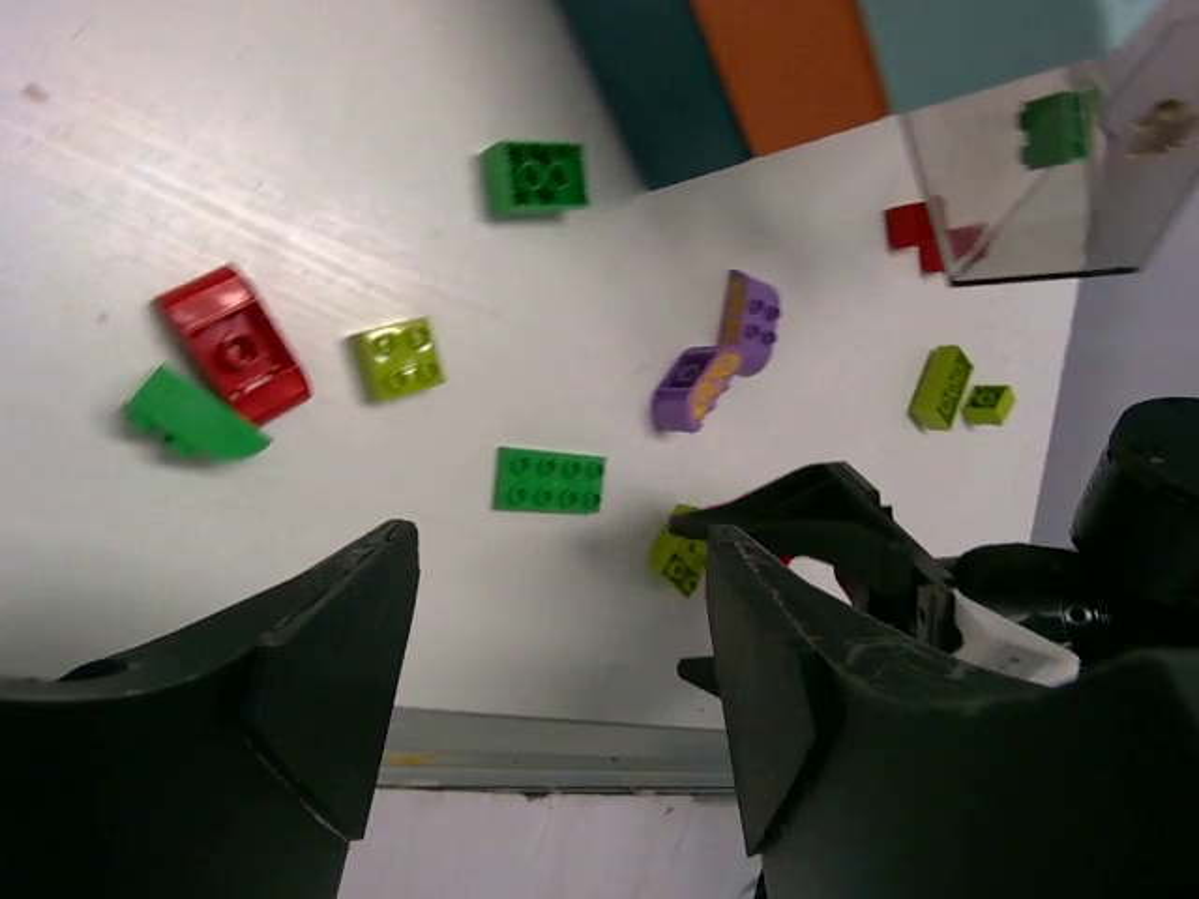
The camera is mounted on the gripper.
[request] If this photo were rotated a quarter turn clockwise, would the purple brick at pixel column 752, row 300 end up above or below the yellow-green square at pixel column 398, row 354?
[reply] Below.
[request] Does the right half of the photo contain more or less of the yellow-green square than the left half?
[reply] Less.
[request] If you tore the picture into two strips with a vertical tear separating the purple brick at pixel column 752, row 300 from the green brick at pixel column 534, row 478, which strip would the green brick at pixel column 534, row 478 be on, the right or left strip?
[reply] Left.
